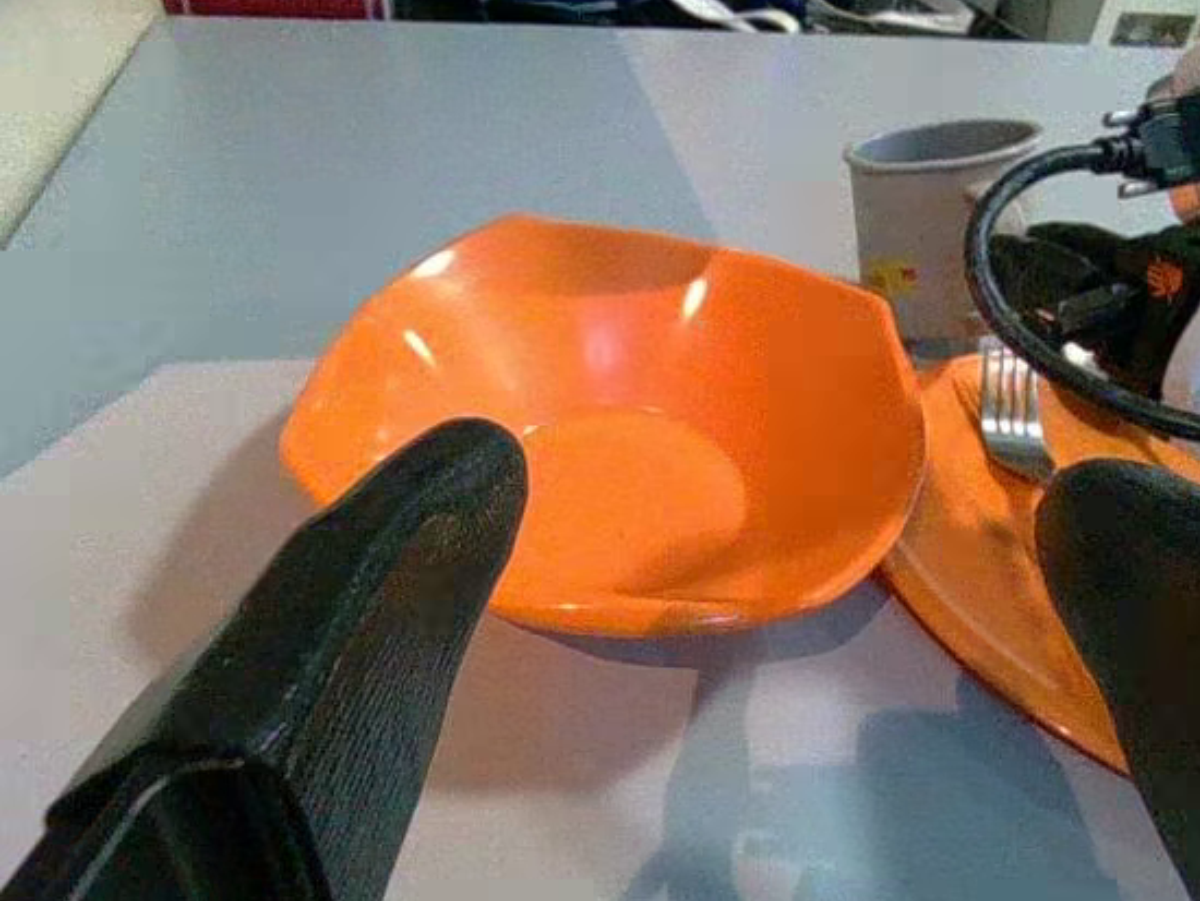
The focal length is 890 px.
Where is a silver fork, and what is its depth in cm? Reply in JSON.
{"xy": [1011, 419], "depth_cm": 34.3}
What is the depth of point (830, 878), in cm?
21.2
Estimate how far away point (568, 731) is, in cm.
23.6
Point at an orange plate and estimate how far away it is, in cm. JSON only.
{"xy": [710, 404], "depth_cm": 33.2}
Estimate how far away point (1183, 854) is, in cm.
7.9
